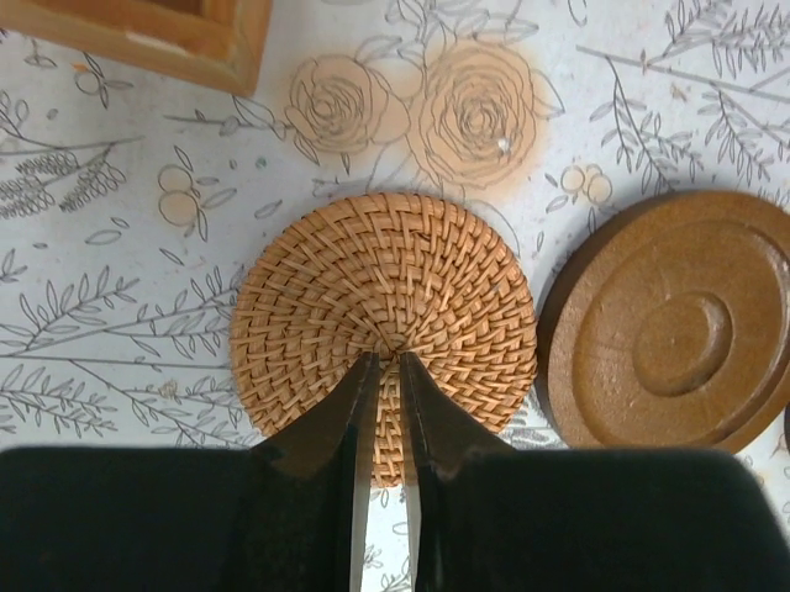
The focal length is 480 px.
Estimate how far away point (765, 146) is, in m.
0.162
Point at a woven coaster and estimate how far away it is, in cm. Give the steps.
Location: (388, 274)
Opposite edges: (245, 404), (518, 263)
Apparent span = sqrt((518 - 245)**2 + (404 - 263)**2) = 307 px
Actual span ~ 9.6 cm
Distance from the camera = focal length * actual span / apparent span = 480 * 9.6 / 307 = 15.0 cm
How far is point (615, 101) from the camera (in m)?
0.148
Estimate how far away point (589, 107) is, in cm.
14.7
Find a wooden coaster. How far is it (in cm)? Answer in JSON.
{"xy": [662, 329], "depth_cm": 16.8}
